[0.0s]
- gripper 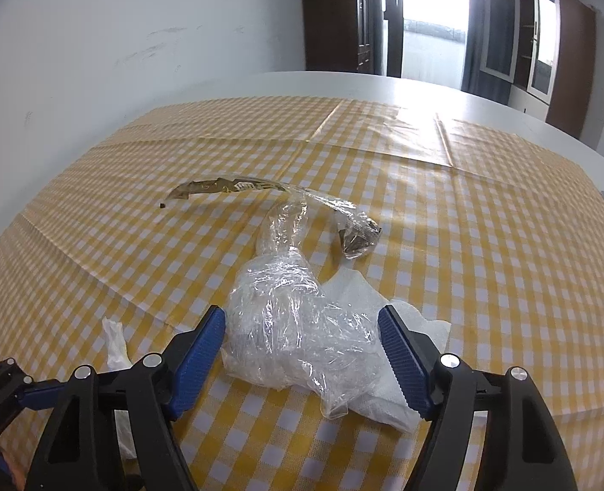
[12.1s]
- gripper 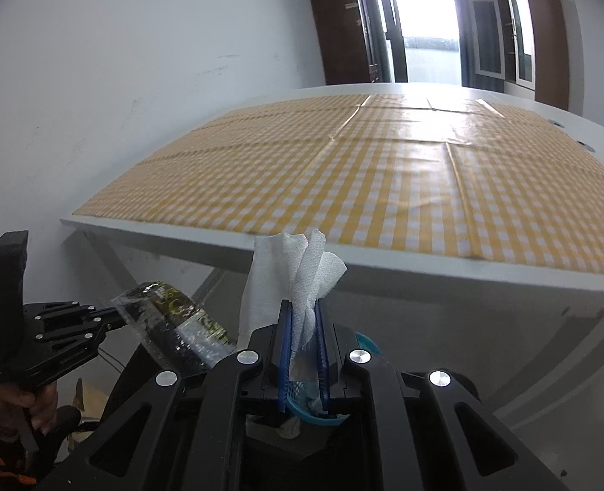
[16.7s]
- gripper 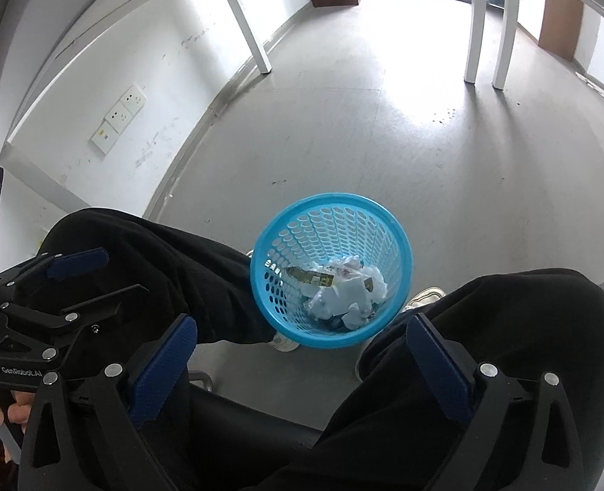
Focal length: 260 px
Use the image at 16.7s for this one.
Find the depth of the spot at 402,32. Roughly 112.9 cm.
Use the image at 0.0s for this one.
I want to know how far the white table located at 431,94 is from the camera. Approximately 55.7 cm.
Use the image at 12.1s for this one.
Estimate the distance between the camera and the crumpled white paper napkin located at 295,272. It's roughly 14.4 cm from the lens.
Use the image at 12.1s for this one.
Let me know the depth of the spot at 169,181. About 42.2 cm from the camera.
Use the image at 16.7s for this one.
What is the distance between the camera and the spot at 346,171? 79.8 cm from the camera.
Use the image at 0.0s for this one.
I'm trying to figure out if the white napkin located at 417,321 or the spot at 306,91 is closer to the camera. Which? I'd say the white napkin located at 417,321.
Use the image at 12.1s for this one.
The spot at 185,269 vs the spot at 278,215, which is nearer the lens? The closer one is the spot at 278,215.
